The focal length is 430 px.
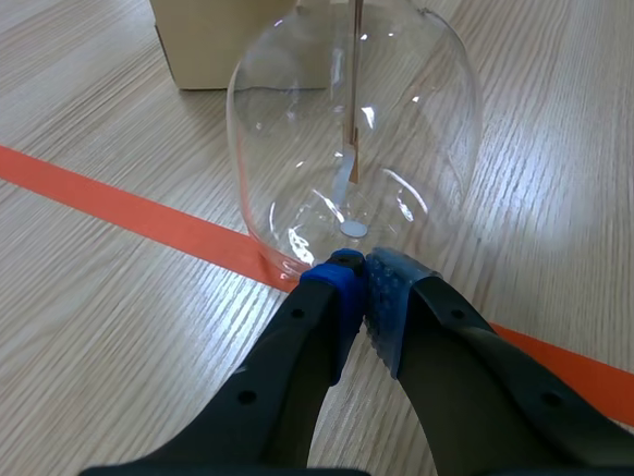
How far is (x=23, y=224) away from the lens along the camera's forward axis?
21.1cm

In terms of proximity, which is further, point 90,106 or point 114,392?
point 90,106

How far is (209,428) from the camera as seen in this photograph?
0.200 ft

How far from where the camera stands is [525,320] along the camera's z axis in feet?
0.533

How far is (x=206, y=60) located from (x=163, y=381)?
0.641ft

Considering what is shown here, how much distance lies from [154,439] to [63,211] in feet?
0.419

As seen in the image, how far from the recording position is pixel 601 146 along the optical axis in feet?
0.722

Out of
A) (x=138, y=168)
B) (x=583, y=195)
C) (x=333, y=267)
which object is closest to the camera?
(x=333, y=267)

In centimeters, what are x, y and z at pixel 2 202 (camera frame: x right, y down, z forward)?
(-15.9, -1.8, 22.2)

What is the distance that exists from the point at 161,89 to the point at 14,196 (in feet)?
0.347

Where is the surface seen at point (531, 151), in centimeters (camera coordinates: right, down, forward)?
(11.2, -4.5, 22.0)

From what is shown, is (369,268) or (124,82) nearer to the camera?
(369,268)

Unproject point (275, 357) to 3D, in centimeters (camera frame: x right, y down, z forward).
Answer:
(-0.7, 2.2, 7.7)

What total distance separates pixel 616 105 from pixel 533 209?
10.5 cm

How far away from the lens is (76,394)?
15.7 cm

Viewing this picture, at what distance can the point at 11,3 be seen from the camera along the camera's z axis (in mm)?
366

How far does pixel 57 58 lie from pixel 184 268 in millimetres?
221

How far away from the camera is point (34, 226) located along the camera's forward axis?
0.210m

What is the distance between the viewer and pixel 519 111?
241mm

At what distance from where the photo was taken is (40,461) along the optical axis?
143 mm

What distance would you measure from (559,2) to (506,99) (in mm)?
137

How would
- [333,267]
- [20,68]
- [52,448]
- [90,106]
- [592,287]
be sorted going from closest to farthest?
[333,267], [52,448], [592,287], [90,106], [20,68]

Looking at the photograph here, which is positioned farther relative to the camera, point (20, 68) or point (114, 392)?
point (20, 68)
